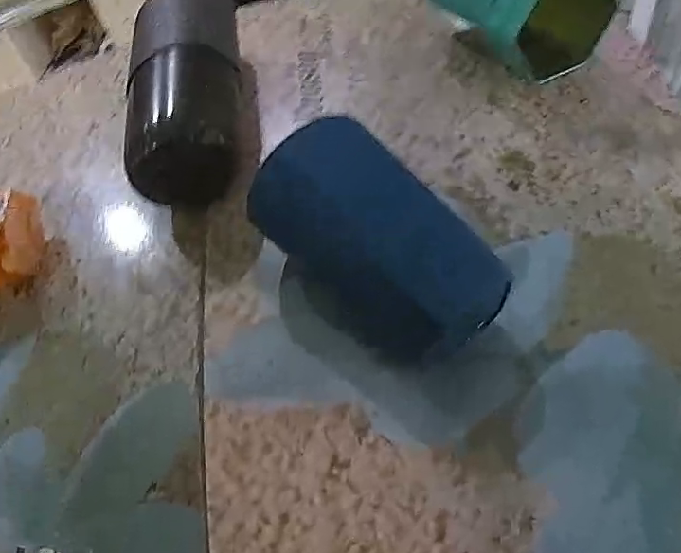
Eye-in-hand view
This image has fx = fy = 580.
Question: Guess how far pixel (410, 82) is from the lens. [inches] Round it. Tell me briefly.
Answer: Somewhere near 15 inches.

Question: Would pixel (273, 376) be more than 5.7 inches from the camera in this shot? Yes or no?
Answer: yes

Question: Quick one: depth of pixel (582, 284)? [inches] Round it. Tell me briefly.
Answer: It's 11 inches away.

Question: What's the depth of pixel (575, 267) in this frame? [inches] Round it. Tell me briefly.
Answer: 11 inches.

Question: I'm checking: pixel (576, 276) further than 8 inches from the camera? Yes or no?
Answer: yes

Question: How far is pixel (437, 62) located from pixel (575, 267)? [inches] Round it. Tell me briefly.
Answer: Around 8 inches, point to point.

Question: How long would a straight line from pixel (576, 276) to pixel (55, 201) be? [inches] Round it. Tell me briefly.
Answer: I get 14 inches.

